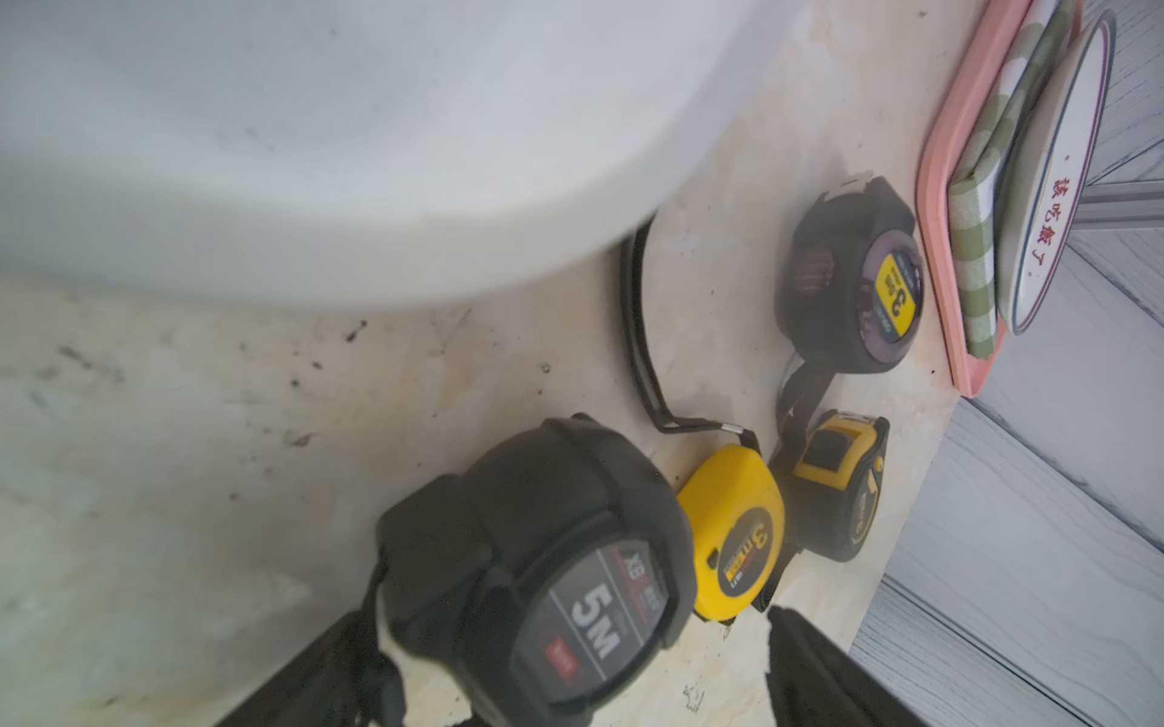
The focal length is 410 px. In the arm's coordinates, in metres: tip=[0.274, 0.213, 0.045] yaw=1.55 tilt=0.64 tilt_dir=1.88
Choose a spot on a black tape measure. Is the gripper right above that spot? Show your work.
Black tape measure: pixel (555, 567)
Where the gripper would land: (576, 619)
Error right in the image ≈ -0.010 m
Error up in the image ≈ 0.022 m
Image right, in the arm's axes = (cos(yaw), sin(yaw)) = (cos(1.55), sin(1.55)) = (0.021, 1.000)
Image up, in the arm's axes = (-sin(yaw), cos(yaw)) = (-1.000, 0.021)
Move = error right · image right + error up · image up = -0.010 · (0.021, 1.000) + 0.022 · (-1.000, 0.021) = (-0.022, -0.010) m
Goal = tip + move = (0.274, 0.213) + (-0.022, -0.010) = (0.252, 0.203) m
Distance to move = √((-0.022)² + (-0.010)²) = 0.024 m
Lined up (within 0.02 m)? 0.024 ≥ 0.02, so no
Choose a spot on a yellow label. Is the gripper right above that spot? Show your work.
Yellow label: pixel (896, 296)
Where the gripper would land: (576, 619)
Error right in the image ≈ 0.150 m
Error up in the image ≈ 0.064 m
Image right, in the arm's axes = (cos(yaw), sin(yaw)) = (cos(1.55), sin(1.55)) = (0.021, 1.000)
Image up, in the arm's axes = (-sin(yaw), cos(yaw)) = (-1.000, 0.021)
Move = error right · image right + error up · image up = 0.150 · (0.021, 1.000) + 0.064 · (-1.000, 0.021) = (-0.061, 0.151) m
Goal = tip + move = (0.274, 0.213) + (-0.061, 0.151) = (0.213, 0.364) m
Distance to move = √((-0.061)² + 0.151²) = 0.163 m
Lined up (within 0.02 m)? 0.163 ≥ 0.02, so no
